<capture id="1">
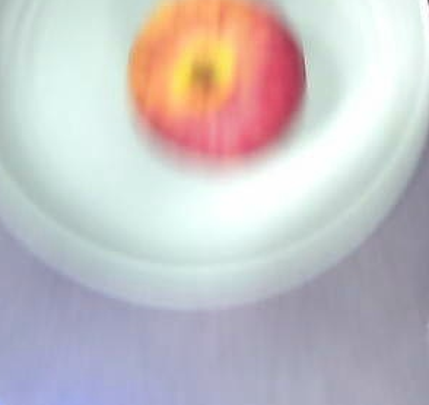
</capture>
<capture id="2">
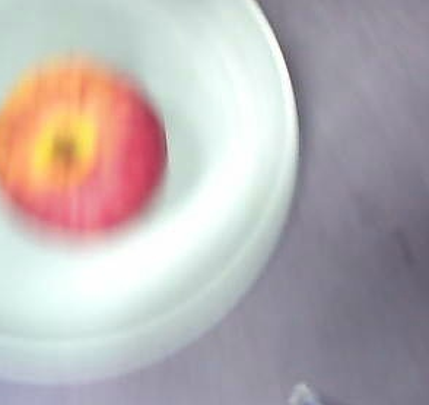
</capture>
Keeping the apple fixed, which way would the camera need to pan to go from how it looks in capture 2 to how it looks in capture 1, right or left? Left
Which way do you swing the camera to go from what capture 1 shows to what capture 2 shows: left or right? Right
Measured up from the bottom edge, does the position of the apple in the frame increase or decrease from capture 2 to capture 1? Increase
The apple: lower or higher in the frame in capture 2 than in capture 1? Lower
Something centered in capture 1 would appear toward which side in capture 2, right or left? Left
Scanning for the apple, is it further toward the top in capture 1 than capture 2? Yes
